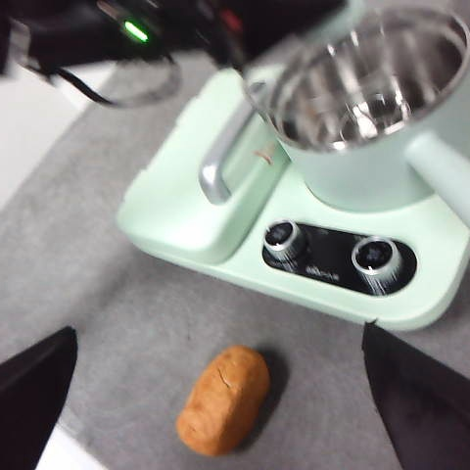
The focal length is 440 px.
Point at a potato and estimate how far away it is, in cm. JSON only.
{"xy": [216, 418], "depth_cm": 35.2}
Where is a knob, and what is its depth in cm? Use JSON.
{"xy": [375, 257], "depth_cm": 32.7}
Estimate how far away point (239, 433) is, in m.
0.363
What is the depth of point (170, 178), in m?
0.494
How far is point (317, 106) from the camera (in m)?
0.380
